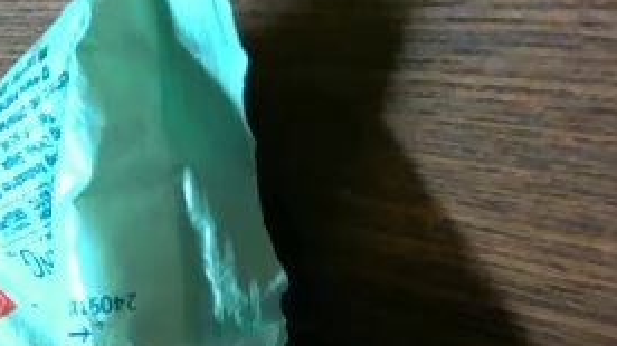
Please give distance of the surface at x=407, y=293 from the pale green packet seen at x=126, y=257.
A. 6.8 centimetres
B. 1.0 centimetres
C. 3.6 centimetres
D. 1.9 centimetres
C. 3.6 centimetres
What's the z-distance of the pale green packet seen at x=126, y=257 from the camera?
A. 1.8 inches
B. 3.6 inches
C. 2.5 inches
C. 2.5 inches
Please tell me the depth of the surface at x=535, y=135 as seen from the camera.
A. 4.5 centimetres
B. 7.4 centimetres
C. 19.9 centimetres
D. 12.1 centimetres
B. 7.4 centimetres
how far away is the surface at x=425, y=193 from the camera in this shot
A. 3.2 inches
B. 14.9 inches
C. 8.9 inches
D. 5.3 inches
A. 3.2 inches
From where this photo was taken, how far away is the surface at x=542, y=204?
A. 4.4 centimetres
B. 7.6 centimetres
B. 7.6 centimetres
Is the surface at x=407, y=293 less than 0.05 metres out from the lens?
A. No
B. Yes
A. No
